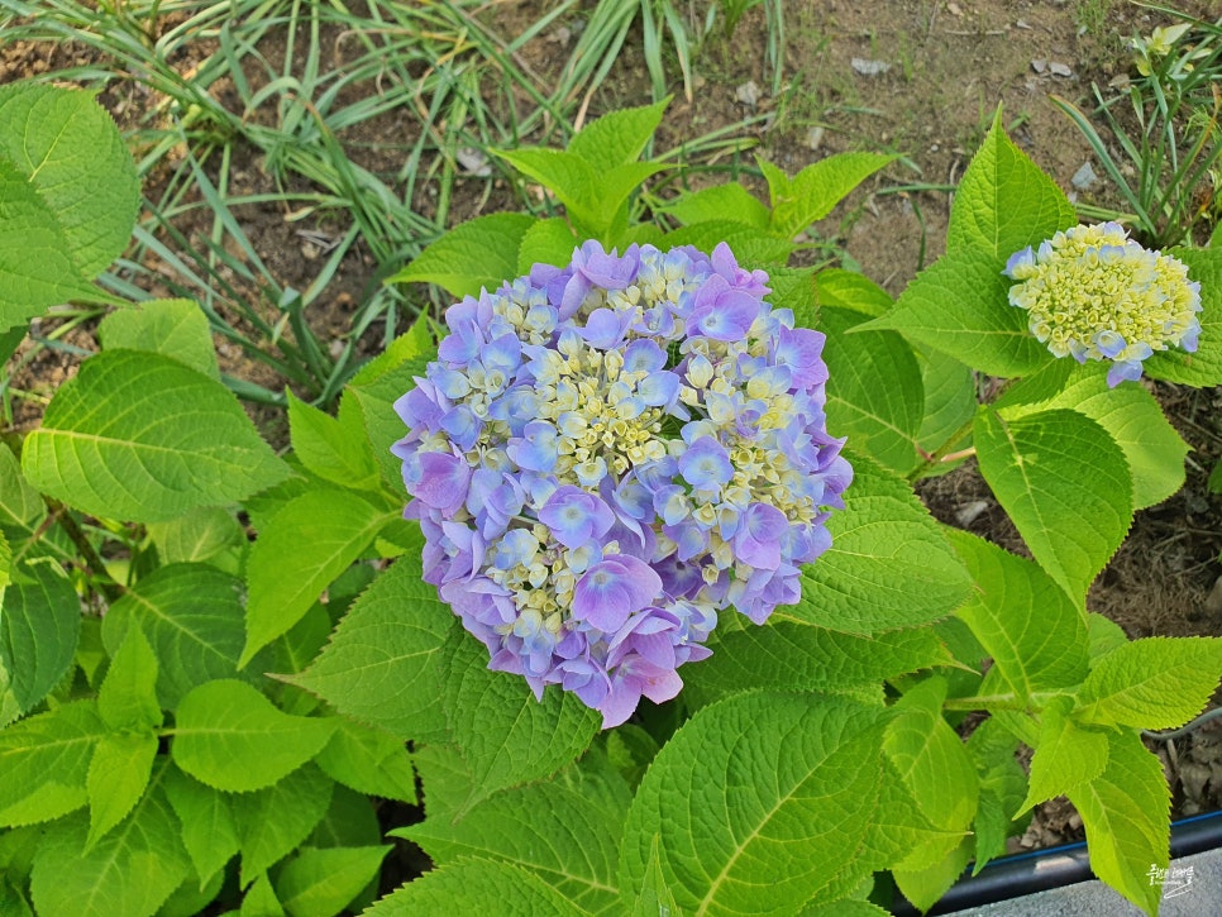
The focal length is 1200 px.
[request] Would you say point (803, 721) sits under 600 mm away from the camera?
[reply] Yep.
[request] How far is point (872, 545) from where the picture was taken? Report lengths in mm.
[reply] 395 mm.
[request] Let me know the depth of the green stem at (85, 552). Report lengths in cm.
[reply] 50.5 cm.
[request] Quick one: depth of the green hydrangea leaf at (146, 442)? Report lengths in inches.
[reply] 17.5 in.
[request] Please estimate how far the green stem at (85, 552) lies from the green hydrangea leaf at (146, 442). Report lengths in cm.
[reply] 9.1 cm.
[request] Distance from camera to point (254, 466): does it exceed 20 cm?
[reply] Yep.
